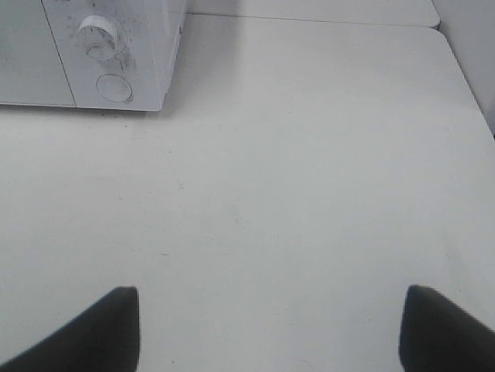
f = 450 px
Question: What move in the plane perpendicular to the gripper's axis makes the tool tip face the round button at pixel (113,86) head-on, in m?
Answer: Roughly 0.159m left and 0.013m up.

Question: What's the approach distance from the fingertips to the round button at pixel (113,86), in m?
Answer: The round button at pixel (113,86) is 0.395m ahead.

